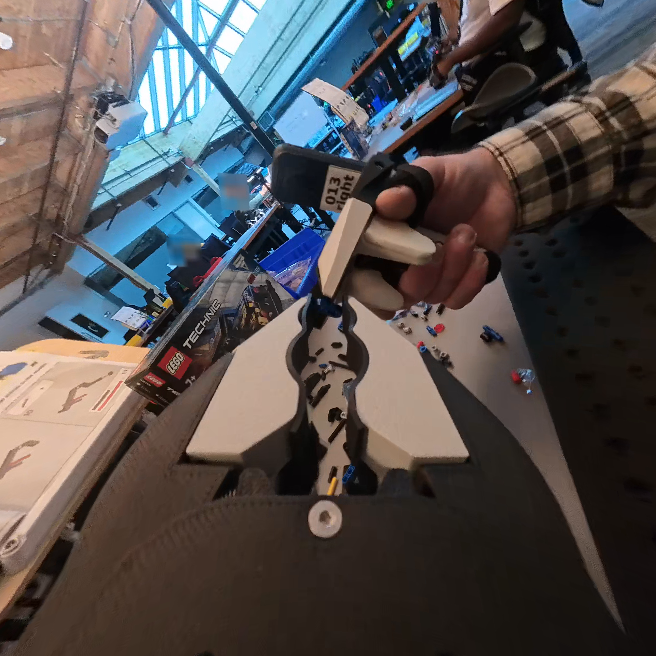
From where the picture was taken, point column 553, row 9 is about 1.19 m away.
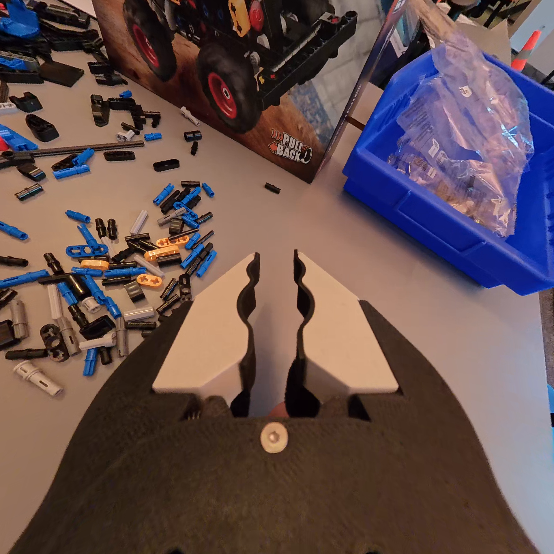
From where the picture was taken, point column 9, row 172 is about 0.17 m away.
